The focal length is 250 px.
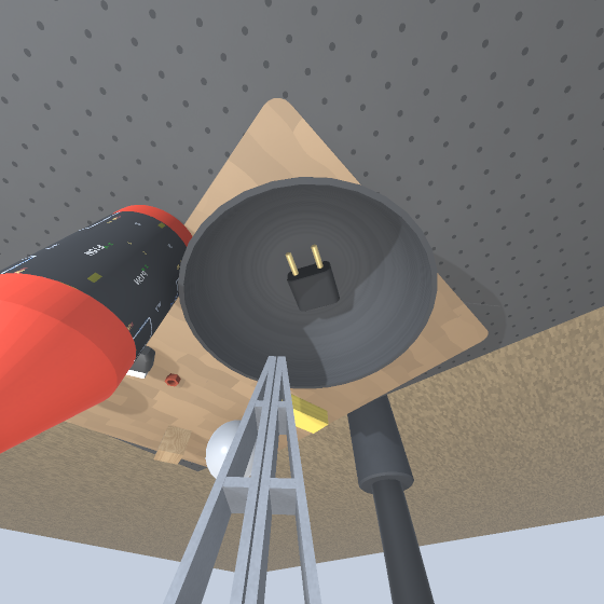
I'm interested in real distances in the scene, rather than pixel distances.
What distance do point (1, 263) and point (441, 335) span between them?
0.379m

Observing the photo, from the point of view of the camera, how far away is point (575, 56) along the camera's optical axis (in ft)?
0.432

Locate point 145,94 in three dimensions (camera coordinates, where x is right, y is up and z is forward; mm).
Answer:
(-86, 114, 139)

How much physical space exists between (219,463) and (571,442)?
2495 millimetres

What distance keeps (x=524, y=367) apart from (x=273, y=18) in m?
1.638

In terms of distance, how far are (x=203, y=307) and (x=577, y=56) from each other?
25.1 centimetres

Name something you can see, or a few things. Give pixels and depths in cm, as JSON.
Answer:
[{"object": "plug", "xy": [312, 283], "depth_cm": 18.5}, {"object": "bowl", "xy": [261, 303], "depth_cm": 21.1}, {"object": "bottle", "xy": [83, 316], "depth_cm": 9.7}, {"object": "block", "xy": [309, 415], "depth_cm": 29.5}, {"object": "nut", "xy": [173, 380], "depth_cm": 27.2}]

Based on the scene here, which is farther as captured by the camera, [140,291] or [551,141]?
[551,141]

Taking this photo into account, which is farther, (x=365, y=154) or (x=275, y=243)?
(x=275, y=243)

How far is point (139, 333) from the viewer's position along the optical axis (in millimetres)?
122

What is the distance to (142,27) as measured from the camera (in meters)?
0.124

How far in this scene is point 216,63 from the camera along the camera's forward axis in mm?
132

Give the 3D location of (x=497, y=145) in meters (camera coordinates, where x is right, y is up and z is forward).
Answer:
(0.119, 0.096, 0.155)

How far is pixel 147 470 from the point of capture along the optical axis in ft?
6.260

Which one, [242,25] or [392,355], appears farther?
[392,355]

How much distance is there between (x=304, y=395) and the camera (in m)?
0.302

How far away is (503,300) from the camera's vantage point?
22.3 cm

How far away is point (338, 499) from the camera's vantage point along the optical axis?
2310 millimetres
